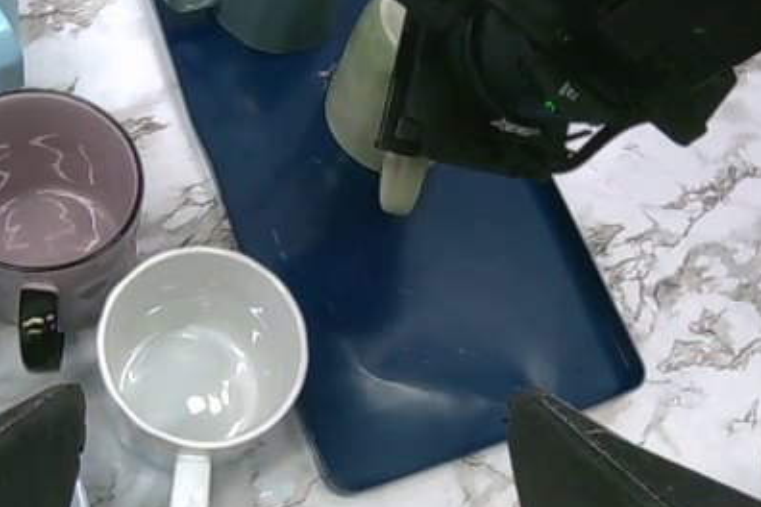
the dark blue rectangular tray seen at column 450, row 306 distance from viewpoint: 44.9 cm
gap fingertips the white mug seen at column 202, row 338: 25.9 cm
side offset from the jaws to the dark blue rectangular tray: Right by 8.1 cm
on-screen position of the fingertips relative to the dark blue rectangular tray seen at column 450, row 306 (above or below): Below
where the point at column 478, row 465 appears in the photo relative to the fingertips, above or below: Below
